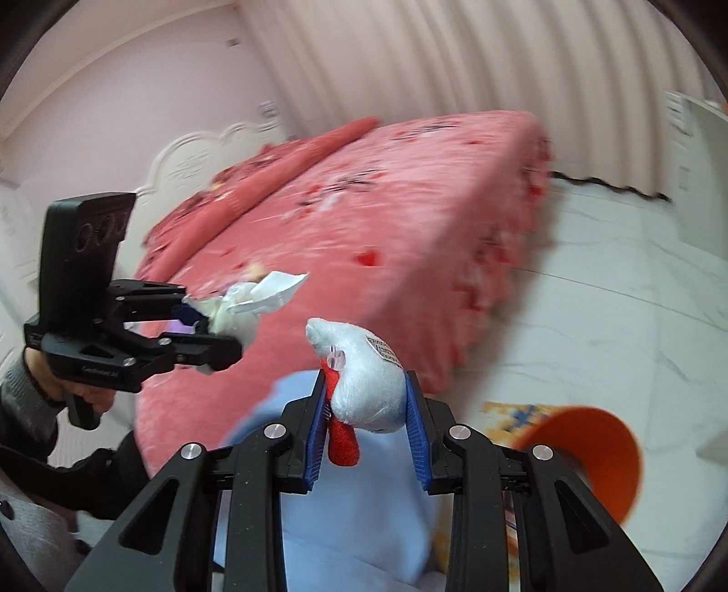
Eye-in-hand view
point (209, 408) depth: 33cm
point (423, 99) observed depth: 147cm
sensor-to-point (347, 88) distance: 170cm
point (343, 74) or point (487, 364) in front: point (487, 364)
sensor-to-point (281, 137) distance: 225cm
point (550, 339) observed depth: 73cm
